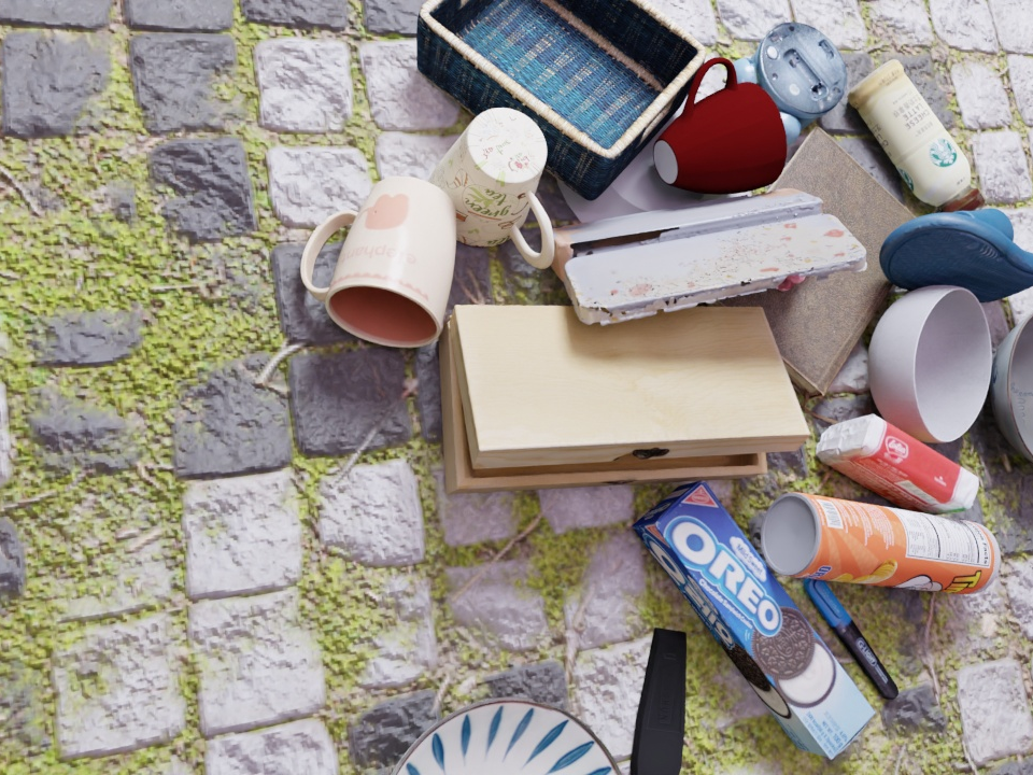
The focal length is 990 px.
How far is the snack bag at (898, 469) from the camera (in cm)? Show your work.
Edge pixels: (829, 426), (968, 509)
Real span ~ 13.5 cm
Apparent span = sqrt((968 - 829)**2 + (509 - 426)**2) = 162 px
Distance = focal length * real span / apparent span = 990 * 13.5 / 162 = 82.5 cm
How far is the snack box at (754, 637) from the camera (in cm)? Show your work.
Edge pixels: (664, 499), (848, 744)
Real span ~ 23.6 cm
Apparent span = sqrt((848 - 664)**2 + (744 - 499)**2) = 306 px
Distance = focal length * real span / apparent span = 990 * 23.6 / 306 = 76.4 cm
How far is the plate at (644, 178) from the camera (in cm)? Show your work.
Edge pixels: (576, 218), (729, 195)
Real span ~ 13.2 cm
Apparent span = sqrt((729 - 576)**2 + (218 - 195)**2) = 155 px
Distance = focal length * real span / apparent span = 990 * 13.2 / 155 = 84.3 cm
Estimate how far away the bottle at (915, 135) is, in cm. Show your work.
Edge pixels: (874, 69), (972, 209)
Real span ~ 16.1 cm
Apparent span = sqrt((972 - 874)**2 + (209 - 69)**2) = 171 px
Distance = focal length * real span / apparent span = 990 * 16.1 / 171 = 93.2 cm
